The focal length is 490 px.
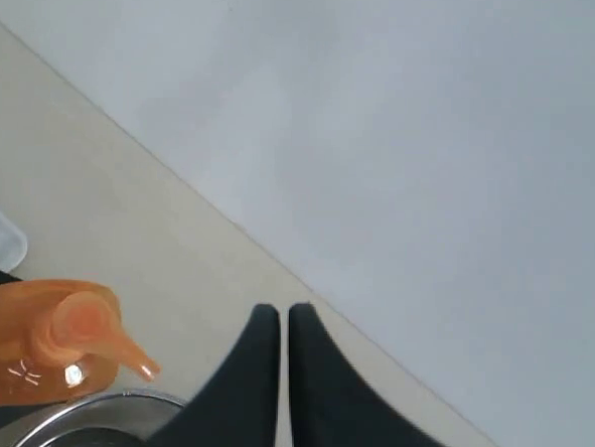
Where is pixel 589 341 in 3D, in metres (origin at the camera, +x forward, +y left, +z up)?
(0.456, -0.262, -0.106)

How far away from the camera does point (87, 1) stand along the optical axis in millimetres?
550

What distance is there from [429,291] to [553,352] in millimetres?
124

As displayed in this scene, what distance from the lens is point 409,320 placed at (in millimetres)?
561

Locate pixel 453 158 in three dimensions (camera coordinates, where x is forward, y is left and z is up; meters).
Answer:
(0.422, -0.132, 0.055)

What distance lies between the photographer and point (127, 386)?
18.47 inches

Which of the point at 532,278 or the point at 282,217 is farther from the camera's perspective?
the point at 282,217

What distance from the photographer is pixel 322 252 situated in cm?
57.2

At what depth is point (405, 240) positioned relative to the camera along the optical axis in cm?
49.9

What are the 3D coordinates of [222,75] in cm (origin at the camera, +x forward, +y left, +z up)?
(50.3, 7.6, 15.2)

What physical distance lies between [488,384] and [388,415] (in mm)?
537

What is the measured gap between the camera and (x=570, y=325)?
0.457m

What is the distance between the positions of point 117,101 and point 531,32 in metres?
0.473

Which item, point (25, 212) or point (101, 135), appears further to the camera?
point (101, 135)

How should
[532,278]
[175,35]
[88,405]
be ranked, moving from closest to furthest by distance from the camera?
[88,405] → [532,278] → [175,35]

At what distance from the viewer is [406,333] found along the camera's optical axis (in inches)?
22.66

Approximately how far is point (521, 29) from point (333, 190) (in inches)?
9.02

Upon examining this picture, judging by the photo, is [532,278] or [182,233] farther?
[182,233]

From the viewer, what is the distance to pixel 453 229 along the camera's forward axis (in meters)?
0.462

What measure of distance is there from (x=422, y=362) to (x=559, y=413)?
0.143 m

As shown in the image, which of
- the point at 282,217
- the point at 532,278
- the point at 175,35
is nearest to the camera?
the point at 532,278

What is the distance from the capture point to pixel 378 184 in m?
0.478

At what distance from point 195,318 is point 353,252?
7.32 inches
